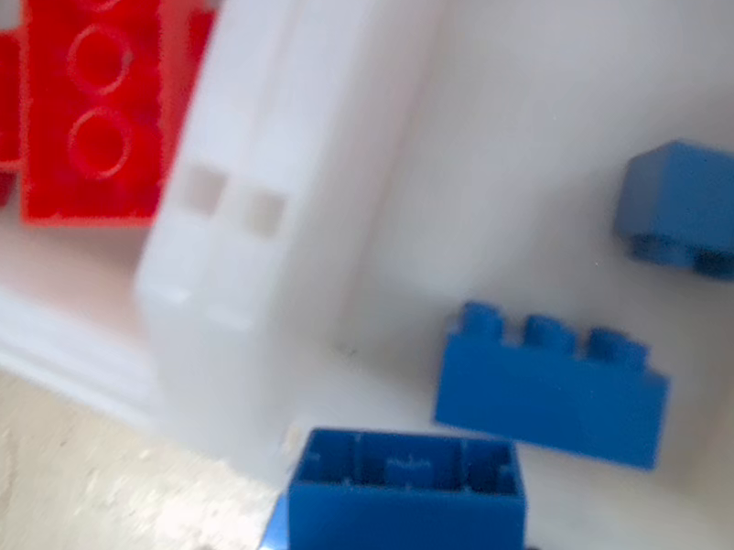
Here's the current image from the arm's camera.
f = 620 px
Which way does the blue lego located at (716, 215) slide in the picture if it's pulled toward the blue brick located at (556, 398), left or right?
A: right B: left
B: left
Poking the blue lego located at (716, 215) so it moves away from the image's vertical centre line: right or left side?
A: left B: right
A: left
